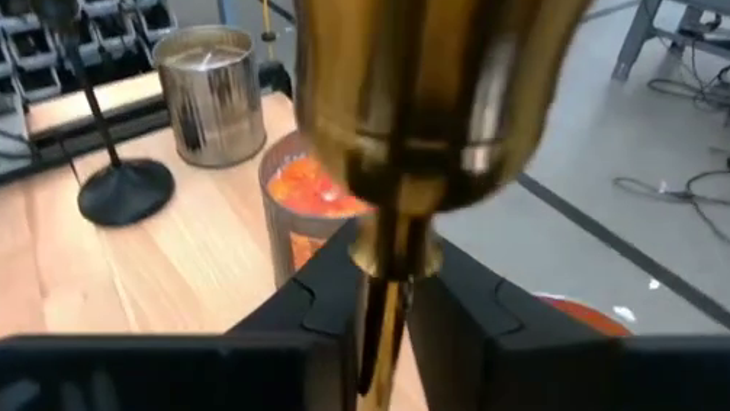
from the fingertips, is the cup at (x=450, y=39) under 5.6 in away yes
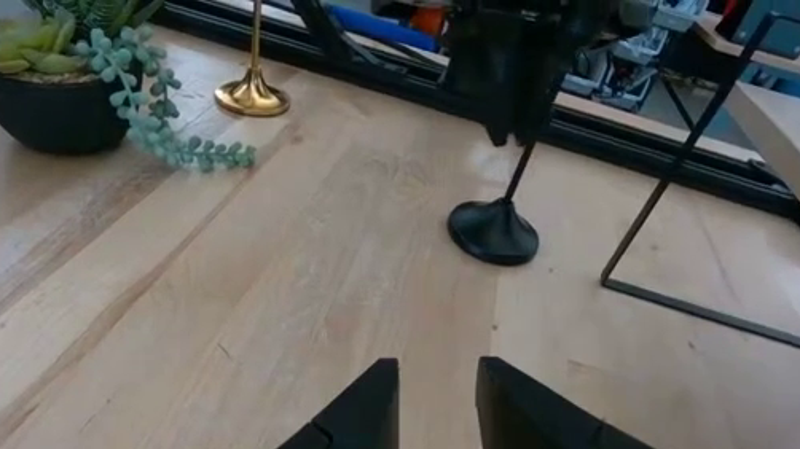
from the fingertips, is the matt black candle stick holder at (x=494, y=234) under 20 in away yes
